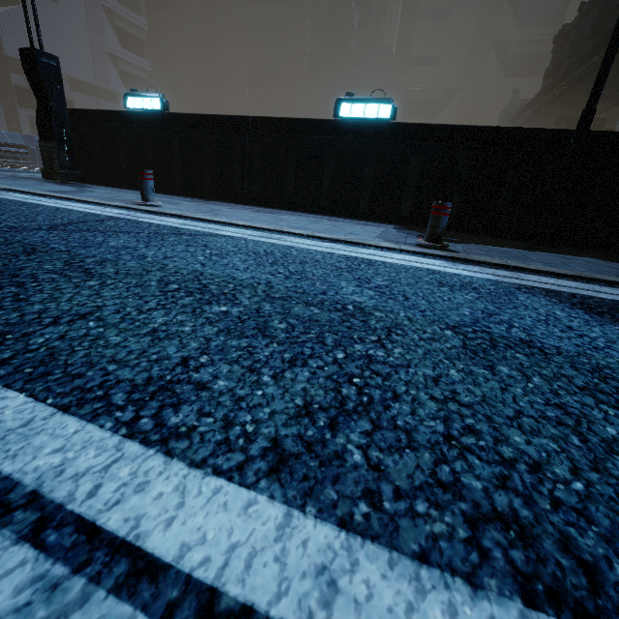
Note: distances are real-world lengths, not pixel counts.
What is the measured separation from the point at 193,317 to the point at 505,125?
2140 inches

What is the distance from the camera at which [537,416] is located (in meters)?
1.05

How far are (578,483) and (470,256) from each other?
3410mm

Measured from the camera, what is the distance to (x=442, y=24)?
4834cm

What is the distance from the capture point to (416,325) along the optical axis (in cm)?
168

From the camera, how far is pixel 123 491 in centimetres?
67

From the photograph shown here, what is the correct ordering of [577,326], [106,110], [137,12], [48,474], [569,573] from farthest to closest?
[137,12] > [106,110] > [577,326] > [48,474] > [569,573]

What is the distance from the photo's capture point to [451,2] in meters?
47.2

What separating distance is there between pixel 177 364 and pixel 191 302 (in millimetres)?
618

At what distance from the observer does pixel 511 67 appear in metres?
47.8

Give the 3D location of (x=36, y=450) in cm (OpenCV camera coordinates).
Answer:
(-66, 34, 74)

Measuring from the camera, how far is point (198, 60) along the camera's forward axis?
59844mm

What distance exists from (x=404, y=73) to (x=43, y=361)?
229ft

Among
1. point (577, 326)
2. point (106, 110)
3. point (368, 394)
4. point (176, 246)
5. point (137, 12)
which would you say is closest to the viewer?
point (368, 394)

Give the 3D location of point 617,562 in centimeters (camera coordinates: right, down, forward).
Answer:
(63, 52, 63)

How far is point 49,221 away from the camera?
341 centimetres

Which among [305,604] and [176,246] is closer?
[305,604]

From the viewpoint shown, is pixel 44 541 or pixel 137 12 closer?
pixel 44 541

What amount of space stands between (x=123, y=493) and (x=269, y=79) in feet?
229

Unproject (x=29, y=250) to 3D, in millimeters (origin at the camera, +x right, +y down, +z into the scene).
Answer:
(-2080, -442, 2299)

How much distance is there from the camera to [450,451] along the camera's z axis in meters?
0.87

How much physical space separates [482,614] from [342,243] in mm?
3799

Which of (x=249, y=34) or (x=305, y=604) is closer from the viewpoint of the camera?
(x=305, y=604)
